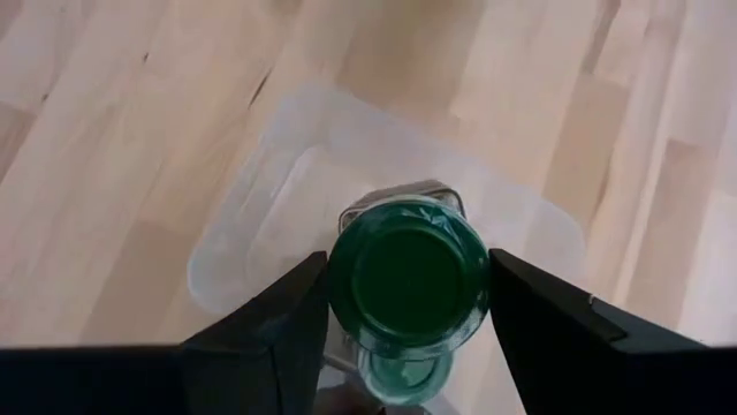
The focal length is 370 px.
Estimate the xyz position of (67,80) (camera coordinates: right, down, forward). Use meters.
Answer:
(-0.223, -0.095, 0.273)

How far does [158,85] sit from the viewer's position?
280 millimetres

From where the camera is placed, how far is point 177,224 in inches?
10.62

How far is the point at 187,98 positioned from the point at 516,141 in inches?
10.31

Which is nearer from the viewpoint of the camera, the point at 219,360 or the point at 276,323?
the point at 219,360

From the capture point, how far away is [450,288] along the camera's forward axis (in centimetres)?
9.5

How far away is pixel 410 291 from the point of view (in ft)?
0.312

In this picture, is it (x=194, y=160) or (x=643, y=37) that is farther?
(x=643, y=37)

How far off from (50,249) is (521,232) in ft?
1.139

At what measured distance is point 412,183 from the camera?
0.958 feet

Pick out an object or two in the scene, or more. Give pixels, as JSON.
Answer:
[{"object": "clear tray", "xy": [265, 173]}]

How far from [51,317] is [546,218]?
0.371 meters

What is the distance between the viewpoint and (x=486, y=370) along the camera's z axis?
0.922 ft

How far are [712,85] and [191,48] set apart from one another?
17.66 inches

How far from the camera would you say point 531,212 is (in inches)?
11.82

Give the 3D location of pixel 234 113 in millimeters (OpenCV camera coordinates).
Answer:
(-103, -72, 284)

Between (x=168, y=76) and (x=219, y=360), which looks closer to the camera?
(x=219, y=360)

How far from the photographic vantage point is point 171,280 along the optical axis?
0.265 metres
